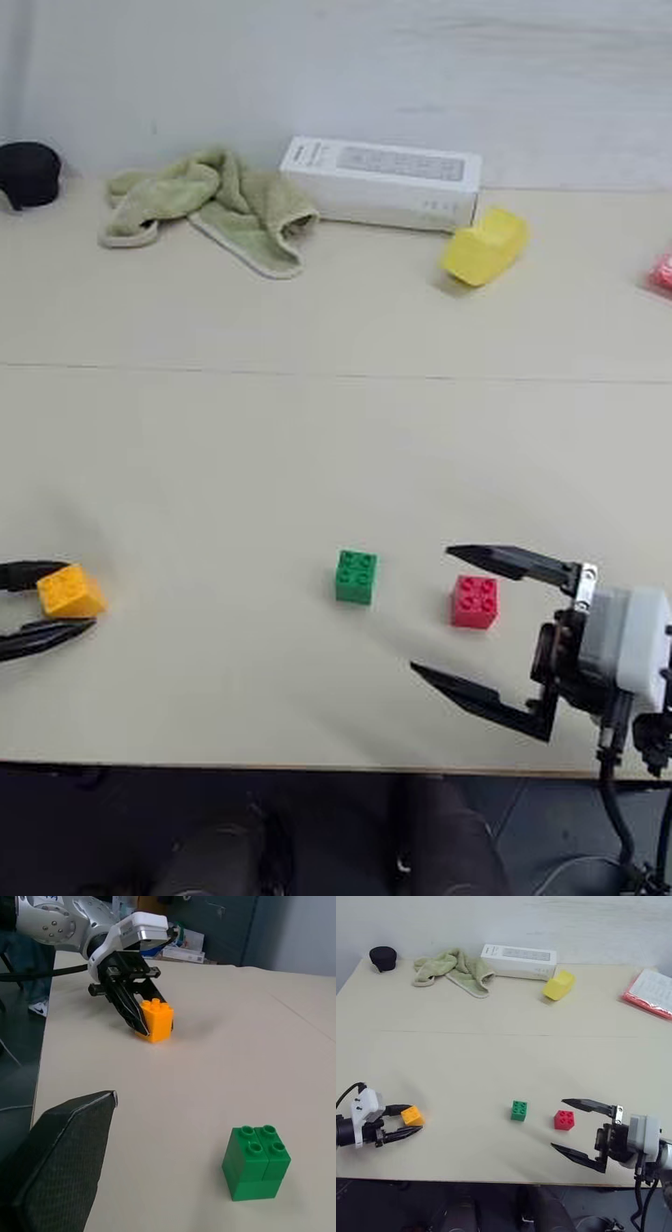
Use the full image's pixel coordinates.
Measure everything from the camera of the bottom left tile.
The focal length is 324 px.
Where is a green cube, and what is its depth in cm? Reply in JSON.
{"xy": [255, 1163], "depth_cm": 19.3}
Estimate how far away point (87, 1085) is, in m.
0.284
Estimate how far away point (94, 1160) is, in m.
0.083
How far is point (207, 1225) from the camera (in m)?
0.189
